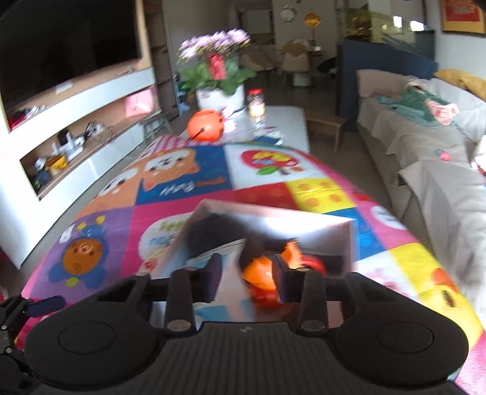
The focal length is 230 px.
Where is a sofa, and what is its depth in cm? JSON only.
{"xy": [425, 142], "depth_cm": 74.7}
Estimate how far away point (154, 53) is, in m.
2.055
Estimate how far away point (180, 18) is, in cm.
240.6
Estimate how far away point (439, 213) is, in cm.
53.0
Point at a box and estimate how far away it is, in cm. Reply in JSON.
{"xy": [346, 239], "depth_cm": 24.3}
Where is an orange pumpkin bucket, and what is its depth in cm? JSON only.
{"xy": [205, 125], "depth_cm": 81.5}
